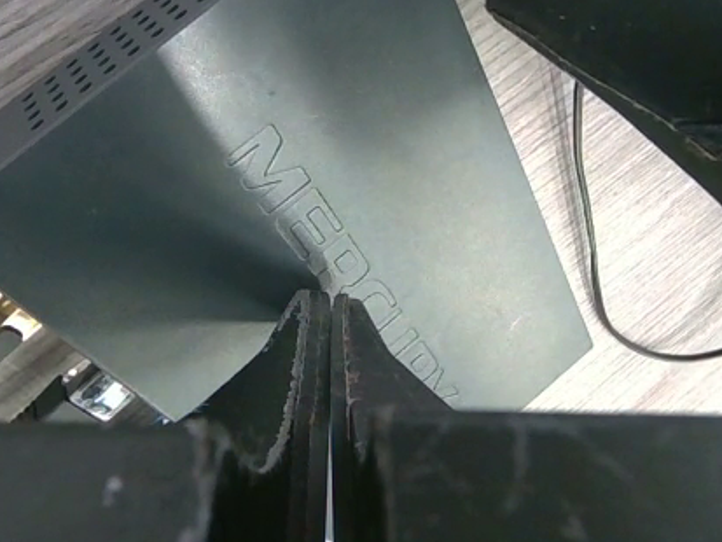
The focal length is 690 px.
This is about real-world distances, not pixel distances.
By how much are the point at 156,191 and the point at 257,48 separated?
3.1 centimetres

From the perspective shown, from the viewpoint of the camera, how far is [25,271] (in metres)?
0.115

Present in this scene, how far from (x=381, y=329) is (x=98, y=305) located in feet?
0.227

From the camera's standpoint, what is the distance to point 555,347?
8.19 inches

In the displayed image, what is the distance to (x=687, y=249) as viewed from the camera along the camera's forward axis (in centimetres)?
26.9

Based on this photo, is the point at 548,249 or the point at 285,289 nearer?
the point at 285,289

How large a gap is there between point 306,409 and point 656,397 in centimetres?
27.7

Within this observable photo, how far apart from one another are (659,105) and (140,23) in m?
0.097

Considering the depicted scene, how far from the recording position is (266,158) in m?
0.128

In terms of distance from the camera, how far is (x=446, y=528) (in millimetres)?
32

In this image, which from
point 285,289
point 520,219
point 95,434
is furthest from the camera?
point 520,219

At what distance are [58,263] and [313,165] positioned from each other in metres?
0.050

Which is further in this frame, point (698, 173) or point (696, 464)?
point (698, 173)

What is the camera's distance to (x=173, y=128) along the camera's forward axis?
4.55 inches

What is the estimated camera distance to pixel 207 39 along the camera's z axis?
0.362ft

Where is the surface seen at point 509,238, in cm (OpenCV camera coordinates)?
(3.7, -0.8, 17.4)

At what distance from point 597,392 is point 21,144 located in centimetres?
24.8

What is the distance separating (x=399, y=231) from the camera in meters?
0.155

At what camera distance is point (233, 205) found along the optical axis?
5.10 inches

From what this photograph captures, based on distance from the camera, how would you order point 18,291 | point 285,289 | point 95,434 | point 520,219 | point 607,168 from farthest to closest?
1. point 607,168
2. point 520,219
3. point 285,289
4. point 18,291
5. point 95,434

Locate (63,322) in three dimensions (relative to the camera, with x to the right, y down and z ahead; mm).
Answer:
(-54, 9, 124)

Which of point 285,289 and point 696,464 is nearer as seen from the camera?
point 696,464

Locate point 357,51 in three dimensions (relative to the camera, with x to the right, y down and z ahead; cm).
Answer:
(-0.1, -4.1, 12.6)
